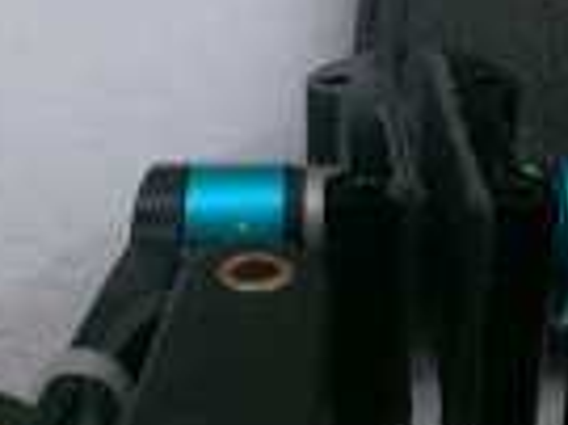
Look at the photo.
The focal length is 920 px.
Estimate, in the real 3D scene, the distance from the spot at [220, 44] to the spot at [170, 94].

Approx. 1.3 centimetres

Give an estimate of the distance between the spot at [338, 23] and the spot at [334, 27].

Approx. 0.1 centimetres

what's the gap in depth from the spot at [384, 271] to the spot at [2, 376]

Approx. 3.2 centimetres

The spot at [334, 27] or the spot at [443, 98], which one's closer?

The spot at [443, 98]

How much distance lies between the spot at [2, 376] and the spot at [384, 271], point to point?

Approx. 5.5 centimetres

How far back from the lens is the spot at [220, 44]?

Approx. 14.3 centimetres

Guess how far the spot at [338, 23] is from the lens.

Approx. 14.9 centimetres

